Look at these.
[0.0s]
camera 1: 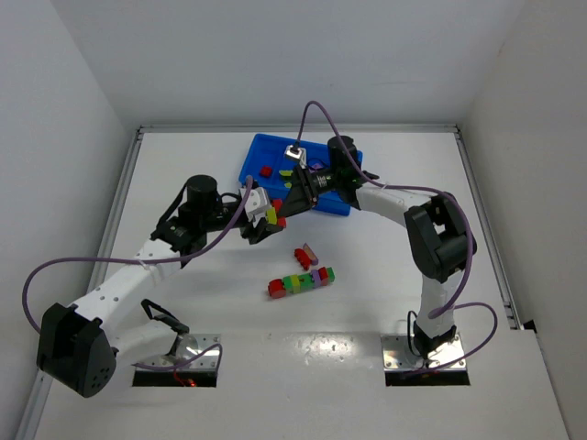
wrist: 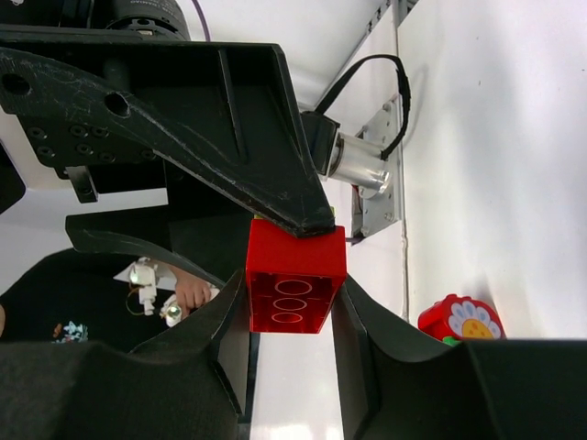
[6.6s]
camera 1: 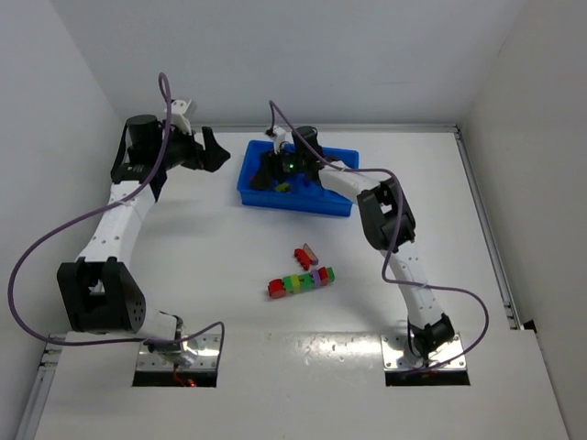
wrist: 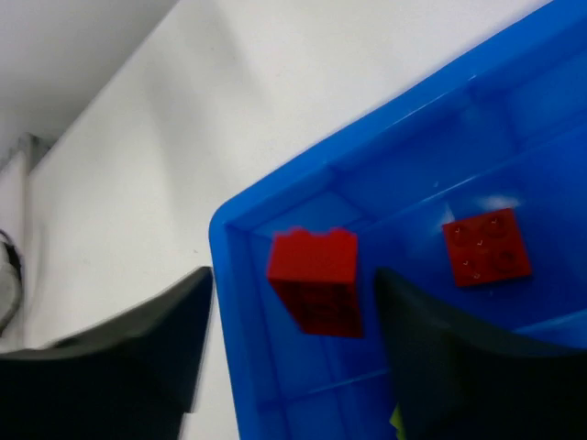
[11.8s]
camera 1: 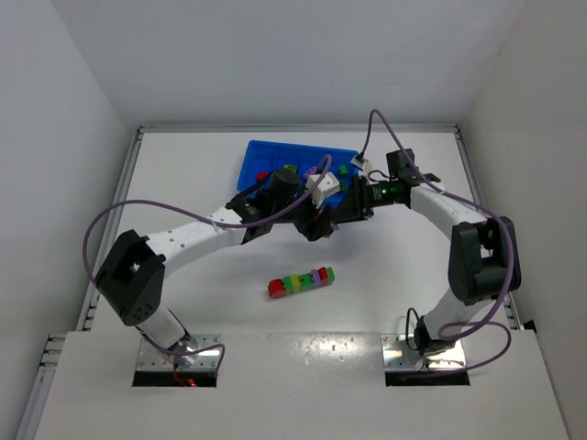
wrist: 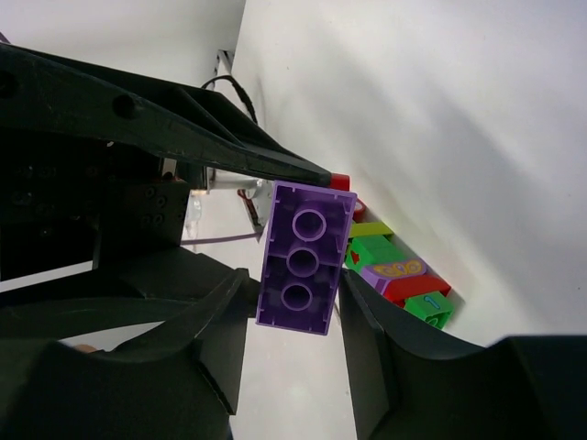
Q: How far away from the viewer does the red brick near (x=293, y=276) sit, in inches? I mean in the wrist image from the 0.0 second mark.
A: 4 inches
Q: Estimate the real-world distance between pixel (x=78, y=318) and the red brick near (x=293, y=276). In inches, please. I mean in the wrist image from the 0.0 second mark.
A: 40 inches
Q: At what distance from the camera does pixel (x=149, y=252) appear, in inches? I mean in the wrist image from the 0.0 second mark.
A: 7 inches
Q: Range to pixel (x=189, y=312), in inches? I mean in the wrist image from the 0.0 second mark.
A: 38 inches
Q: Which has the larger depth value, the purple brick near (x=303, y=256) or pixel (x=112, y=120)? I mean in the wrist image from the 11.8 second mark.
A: the purple brick near (x=303, y=256)
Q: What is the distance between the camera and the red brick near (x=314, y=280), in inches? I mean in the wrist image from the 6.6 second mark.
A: 5 inches
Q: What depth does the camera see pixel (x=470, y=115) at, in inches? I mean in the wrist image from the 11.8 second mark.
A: 10 inches
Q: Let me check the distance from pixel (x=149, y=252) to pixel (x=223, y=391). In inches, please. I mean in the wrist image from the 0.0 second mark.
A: 5 inches
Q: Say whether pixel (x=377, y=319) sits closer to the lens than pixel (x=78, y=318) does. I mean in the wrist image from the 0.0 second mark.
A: yep
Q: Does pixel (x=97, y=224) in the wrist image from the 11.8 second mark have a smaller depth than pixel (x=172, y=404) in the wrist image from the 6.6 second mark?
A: nope
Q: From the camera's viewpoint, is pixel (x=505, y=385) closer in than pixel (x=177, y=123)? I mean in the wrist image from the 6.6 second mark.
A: yep
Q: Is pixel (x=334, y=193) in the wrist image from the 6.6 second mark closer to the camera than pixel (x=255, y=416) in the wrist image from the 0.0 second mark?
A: yep
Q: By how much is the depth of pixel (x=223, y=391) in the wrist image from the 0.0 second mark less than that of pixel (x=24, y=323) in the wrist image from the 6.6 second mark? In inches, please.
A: 14 inches
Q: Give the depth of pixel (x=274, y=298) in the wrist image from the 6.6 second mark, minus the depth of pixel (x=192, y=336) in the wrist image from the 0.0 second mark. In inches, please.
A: 4 inches
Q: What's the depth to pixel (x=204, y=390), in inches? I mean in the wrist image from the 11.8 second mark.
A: 3 inches
